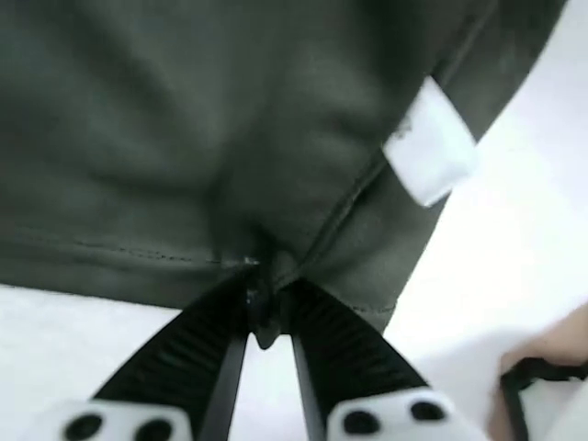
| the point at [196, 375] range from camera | 8.8 cm |
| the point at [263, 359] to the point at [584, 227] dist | 11.5 cm |
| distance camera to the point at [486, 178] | 12.5 cm |
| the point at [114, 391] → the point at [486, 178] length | 11.2 cm |
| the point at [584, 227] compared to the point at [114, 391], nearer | the point at [114, 391] |
